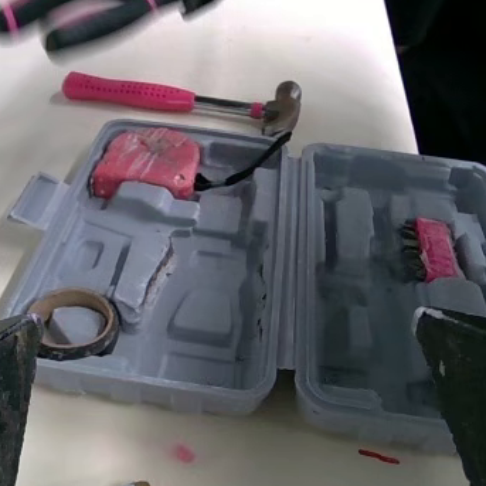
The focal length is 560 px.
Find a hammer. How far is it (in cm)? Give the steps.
Position in the image: (279, 115)
Endpoints: (72, 100), (300, 109)
Size in pixels = √((300 − 72)² + (109 − 100)²) = 228 px
True size ≈ 17.1 cm
Depth = focal length × true size / size in pixels = 560 × 17.1 / 228 = 42.0 cm
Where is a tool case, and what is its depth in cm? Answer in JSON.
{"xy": [254, 278], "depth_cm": 28.1}
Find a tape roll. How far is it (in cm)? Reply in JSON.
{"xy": [71, 296], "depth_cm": 25.9}
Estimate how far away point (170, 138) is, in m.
0.350
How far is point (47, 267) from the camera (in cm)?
27.6
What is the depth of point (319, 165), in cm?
34.9
